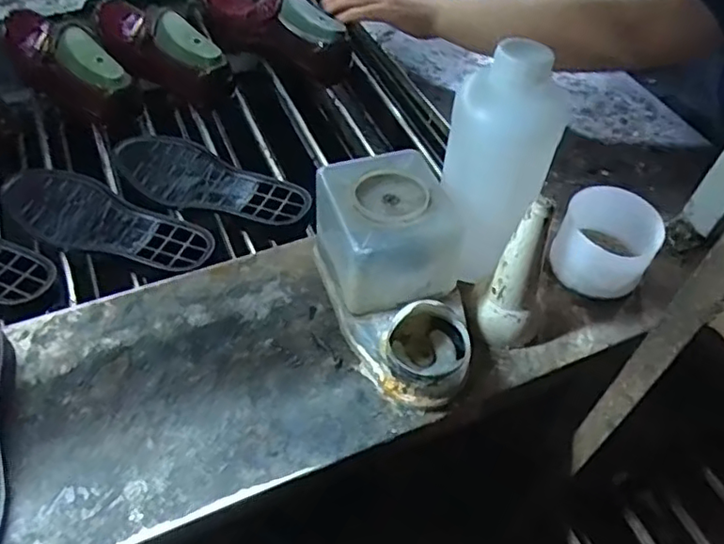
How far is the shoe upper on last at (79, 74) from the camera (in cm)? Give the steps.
Endpoints: (4, 19), (138, 109)
Physical span ≈ 21.1 cm
Apparent span = √((138 − 4)² + (109 − 19)²) = 161 px
Focal length ≈ 610 px
Distance = focal length × physical span / apparent span = 610 × 21.1 / 161 = 79.9 cm
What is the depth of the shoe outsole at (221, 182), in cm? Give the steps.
Endpoints: (112, 153), (310, 210)
Physical span ≈ 24.7 cm
Apparent span = √((310 − 112)² + (210 − 153)²) = 206 px
Distance = focal length × physical span / apparent span = 610 × 24.7 / 206 = 73.1 cm
